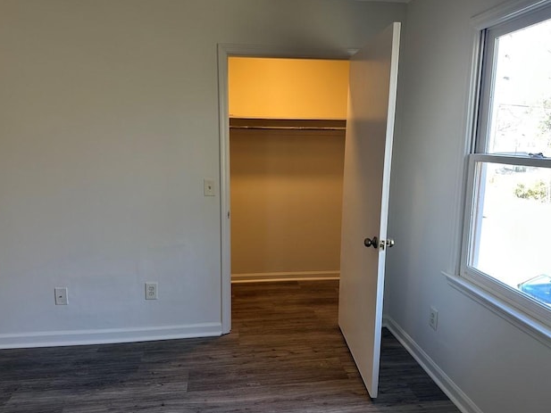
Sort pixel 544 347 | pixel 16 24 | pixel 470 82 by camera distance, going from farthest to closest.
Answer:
pixel 16 24
pixel 470 82
pixel 544 347

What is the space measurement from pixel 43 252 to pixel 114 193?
2.05ft

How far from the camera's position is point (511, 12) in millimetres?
1658

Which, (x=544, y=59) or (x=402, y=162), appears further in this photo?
(x=402, y=162)

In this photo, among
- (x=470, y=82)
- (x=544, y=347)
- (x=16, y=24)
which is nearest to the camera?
(x=544, y=347)

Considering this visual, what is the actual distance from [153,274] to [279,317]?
107 cm

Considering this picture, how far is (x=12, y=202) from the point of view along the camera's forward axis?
242 centimetres

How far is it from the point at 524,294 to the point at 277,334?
1640mm

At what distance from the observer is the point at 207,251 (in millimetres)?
2639

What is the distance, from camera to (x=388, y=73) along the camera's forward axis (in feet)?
5.98

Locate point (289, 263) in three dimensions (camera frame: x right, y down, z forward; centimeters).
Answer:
(15, 59, 384)

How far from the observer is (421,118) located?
7.79 ft

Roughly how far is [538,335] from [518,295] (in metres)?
0.22

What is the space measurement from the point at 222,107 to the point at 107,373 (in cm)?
182

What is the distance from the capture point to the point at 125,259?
2.57 metres

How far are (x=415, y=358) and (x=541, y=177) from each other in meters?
1.41

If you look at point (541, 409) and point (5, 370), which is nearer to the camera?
point (541, 409)

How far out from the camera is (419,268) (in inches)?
95.7

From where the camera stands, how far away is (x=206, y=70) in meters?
2.44

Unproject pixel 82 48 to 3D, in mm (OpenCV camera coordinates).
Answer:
(-1205, -988, 2332)

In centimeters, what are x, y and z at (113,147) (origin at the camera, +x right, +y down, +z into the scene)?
(-106, -39, 245)

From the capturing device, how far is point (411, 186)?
2.51 m

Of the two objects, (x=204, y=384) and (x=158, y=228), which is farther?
(x=158, y=228)
